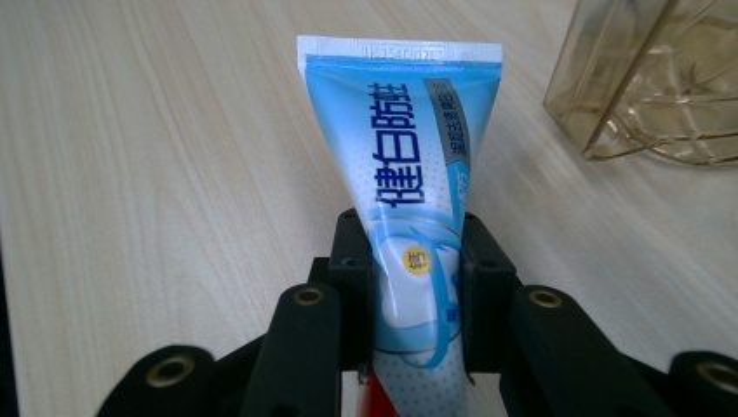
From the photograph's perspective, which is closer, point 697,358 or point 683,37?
point 697,358

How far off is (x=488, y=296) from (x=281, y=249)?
8.6cm

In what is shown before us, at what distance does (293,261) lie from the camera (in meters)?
0.138

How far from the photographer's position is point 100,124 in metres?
0.173

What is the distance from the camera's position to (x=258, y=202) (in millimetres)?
148

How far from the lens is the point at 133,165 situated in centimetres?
16.2

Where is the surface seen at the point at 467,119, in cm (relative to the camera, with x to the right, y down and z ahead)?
(2.4, -2.2, 9.1)

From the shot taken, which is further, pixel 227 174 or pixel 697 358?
pixel 227 174

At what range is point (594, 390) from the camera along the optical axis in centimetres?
4.9

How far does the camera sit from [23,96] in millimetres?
186

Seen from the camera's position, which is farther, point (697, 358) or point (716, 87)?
point (716, 87)

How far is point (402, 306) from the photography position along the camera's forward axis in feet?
0.256

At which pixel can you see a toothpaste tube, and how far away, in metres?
(404, 164), 0.086 metres

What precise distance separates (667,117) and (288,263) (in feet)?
0.452

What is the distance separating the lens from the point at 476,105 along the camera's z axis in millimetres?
92

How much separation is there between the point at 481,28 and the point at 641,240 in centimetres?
10.5

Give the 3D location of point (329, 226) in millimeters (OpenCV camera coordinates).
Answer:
(-14, 6, 141)
